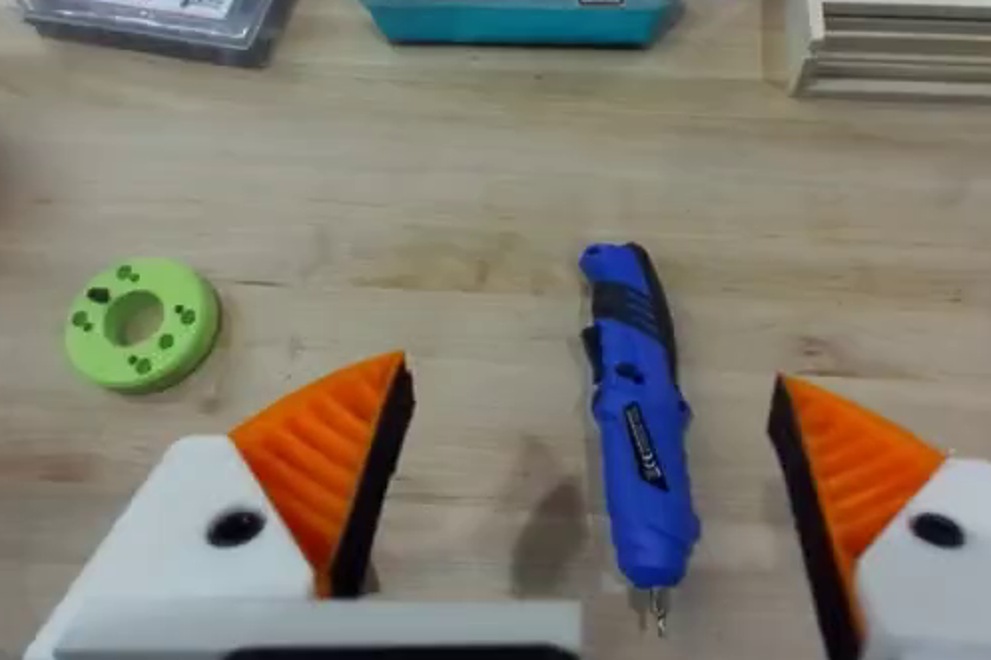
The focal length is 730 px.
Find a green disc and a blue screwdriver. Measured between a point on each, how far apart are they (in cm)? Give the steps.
Green disc: at (148, 298), depth ≈ 47.2 cm
Blue screwdriver: at (631, 347), depth ≈ 42.8 cm
Gap in the image plane ≈ 31.0 cm
Depth gap = 47.2 − 42.8 = 4.4 cm
Straight-line distance = √(gap in the image plane² + depth gap²) = √(31.0² + 4.4²) = 31.3 cm
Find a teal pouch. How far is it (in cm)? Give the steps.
Pixel: (435, 6)
Edges: (367, 7), (678, 7)
Span in the image = 678 − 367 = 311 px
Real span ≈ 23.1 cm
Distance from the camera = focal length × real span / span in the image = 730 × 23.1 / 311 = 54.2 cm
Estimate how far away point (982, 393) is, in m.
0.45
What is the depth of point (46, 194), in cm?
52.0
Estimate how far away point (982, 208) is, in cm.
50.1
